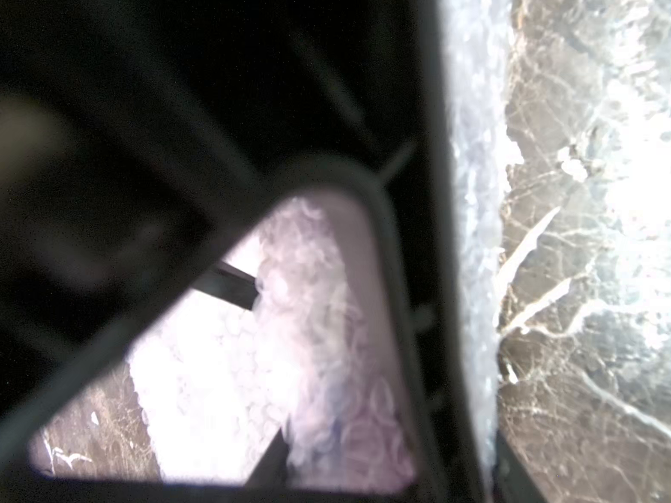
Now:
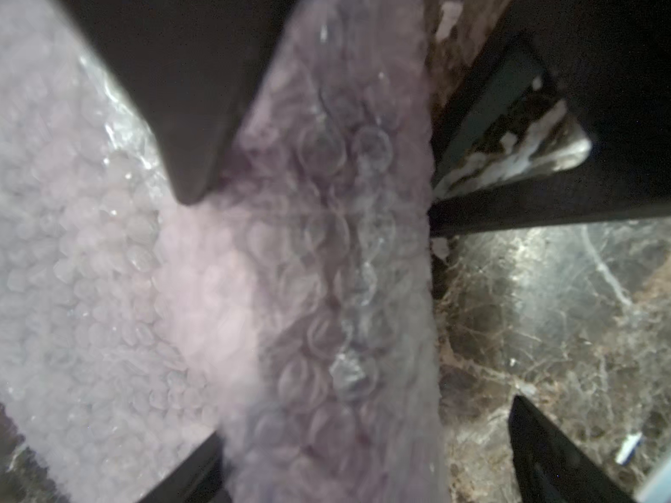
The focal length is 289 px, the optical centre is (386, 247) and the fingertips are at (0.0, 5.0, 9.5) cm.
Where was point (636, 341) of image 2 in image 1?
out of view
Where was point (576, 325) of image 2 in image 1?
[640, 479]
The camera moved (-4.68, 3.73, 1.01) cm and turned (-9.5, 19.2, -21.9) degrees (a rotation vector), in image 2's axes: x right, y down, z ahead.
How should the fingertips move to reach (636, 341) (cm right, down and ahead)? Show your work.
Match in image 1: out of view, so can't triangulate
Estimated depth ≈ 10.6 cm
Right of the camera ≈ 9.2 cm
Down from the camera ≈ 3.3 cm
From the fingertips = (right, down, depth) - fingertips = (9.2, 3.3, 10.6) - (0.0, 5.0, 9.5) = (9.2, -1.7, 1.1) cm
Between the fingers? no
